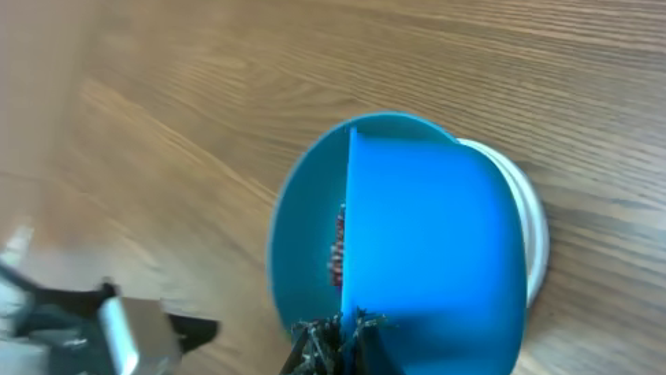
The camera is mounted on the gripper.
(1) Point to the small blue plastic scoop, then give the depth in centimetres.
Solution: (432, 264), 10.1 cm
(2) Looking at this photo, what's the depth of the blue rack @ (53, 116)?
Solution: I can't spot any blue rack.
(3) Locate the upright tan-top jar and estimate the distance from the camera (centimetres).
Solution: I can't find the upright tan-top jar in this picture.
